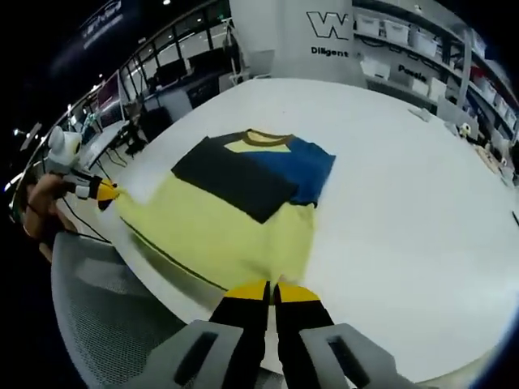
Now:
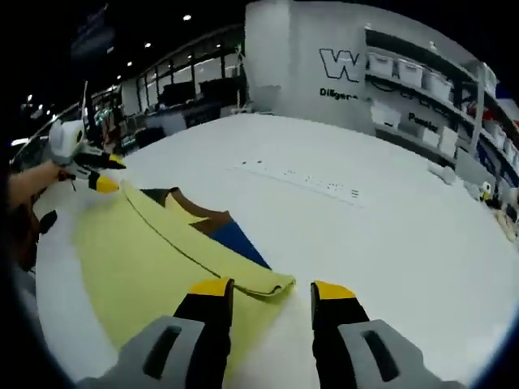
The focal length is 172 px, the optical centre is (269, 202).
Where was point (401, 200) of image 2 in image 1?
[385, 128]
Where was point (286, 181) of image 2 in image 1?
[315, 119]
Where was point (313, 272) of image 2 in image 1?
[344, 153]
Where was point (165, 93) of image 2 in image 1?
[157, 75]
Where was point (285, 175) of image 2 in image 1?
[314, 117]
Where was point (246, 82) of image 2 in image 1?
[238, 50]
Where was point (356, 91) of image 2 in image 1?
[346, 48]
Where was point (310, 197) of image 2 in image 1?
[332, 126]
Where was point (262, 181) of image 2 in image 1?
[302, 120]
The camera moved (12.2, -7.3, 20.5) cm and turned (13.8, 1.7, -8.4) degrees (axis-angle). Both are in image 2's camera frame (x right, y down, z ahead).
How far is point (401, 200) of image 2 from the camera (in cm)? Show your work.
In image 1: (385, 128)
Lens distortion: too large to triangulate
Depth by eye ≈ 26.8 cm
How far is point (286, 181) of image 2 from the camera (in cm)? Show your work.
In image 1: (315, 119)
Lens distortion: too large to triangulate
Depth by eye ≈ 30.3 cm
